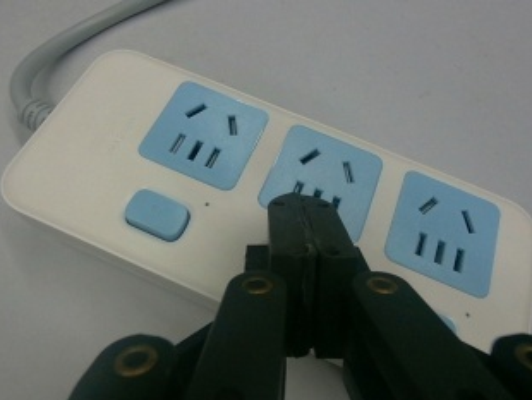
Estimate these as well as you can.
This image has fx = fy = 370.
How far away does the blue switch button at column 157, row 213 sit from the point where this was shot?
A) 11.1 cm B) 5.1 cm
A
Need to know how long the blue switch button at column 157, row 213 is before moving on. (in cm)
1.9 cm
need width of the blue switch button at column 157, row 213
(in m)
0.012 m
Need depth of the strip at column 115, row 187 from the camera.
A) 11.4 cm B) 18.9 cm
A
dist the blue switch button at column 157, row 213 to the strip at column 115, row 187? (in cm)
1.6 cm
